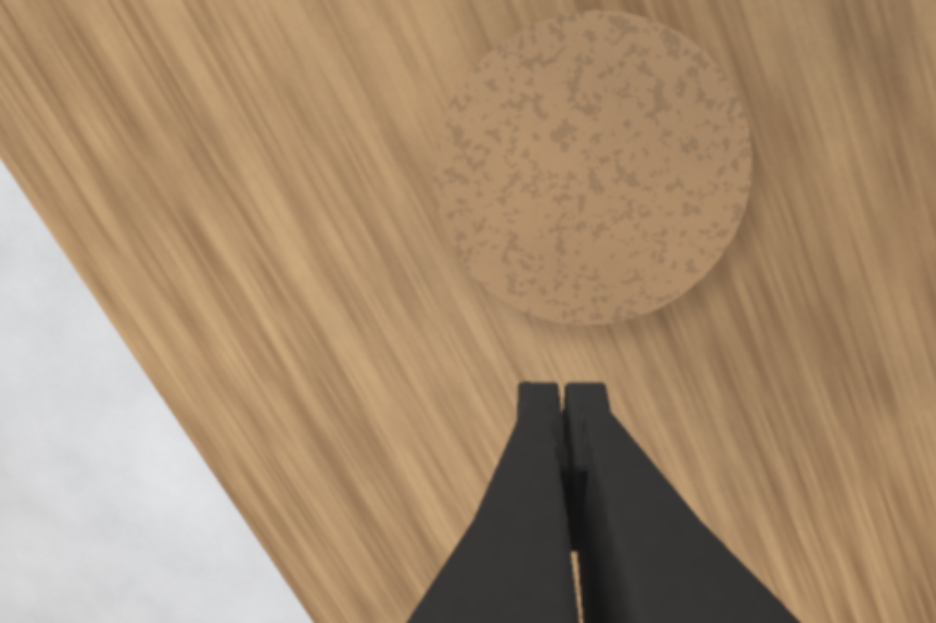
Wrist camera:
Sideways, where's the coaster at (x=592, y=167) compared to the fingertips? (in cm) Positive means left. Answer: -1.7
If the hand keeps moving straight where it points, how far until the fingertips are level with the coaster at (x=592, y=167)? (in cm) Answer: 9.9
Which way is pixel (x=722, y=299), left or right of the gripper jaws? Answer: right
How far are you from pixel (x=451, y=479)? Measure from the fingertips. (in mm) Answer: 137
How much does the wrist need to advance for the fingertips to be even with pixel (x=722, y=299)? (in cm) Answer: 9.0
